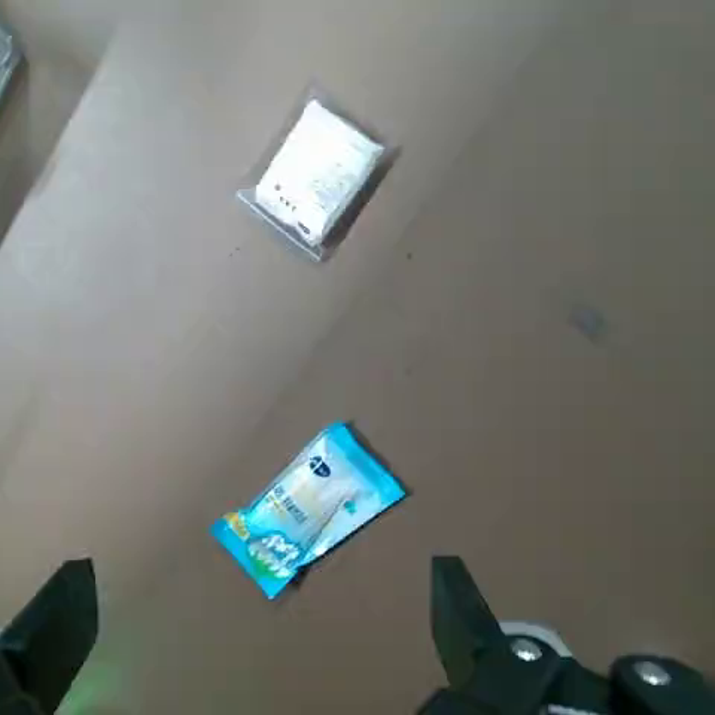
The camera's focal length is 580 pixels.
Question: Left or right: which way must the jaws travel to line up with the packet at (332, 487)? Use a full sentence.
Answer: Relative to my fingers, the packet at (332, 487) is on my right.

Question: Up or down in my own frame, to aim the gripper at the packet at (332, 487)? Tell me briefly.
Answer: Go down.

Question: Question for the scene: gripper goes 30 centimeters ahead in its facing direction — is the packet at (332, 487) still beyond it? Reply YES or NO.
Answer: YES.

